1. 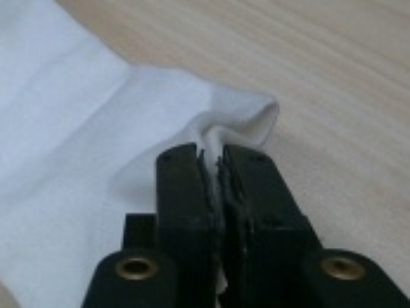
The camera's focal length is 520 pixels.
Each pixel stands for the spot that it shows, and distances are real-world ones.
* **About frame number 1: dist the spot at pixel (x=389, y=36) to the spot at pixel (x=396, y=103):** 28 mm
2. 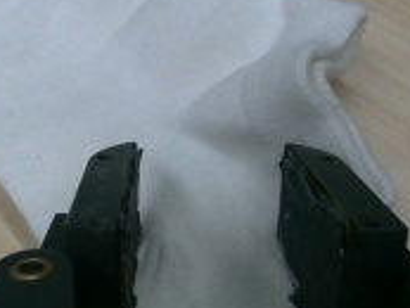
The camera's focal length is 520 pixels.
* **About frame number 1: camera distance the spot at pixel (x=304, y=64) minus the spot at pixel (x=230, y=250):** 94 mm
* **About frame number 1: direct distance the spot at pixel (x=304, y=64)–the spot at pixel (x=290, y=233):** 116 mm
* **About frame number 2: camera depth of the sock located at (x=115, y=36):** 138 mm
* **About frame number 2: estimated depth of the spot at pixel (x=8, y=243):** 115 mm
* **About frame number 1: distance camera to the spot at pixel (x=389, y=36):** 184 mm
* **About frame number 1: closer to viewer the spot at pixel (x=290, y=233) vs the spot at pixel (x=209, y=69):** the spot at pixel (x=290, y=233)
